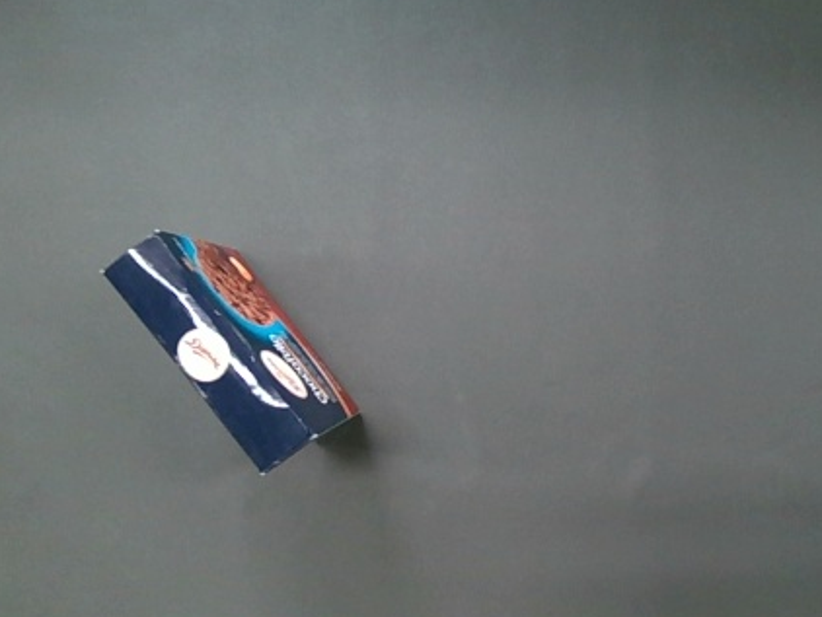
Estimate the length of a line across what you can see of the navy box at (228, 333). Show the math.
Physical span ≈ 15.0 cm
Edge pixels: (152, 238), (311, 438)
Span in pixels = sqrt((311 - 152)^2 + (438 - 238)^2) = 256 px
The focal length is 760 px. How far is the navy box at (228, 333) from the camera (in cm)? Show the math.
Depth = focal length * physical span / span in pixels = 760 * 15.0 / 256 = 44.5 cm
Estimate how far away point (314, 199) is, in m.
0.559
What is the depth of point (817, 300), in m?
0.563
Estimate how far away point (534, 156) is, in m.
0.553
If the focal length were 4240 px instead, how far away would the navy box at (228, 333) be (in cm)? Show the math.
Depth = focal length * physical span / span in pixels = 4240 * 15.0 / 256 = 248.4 cm
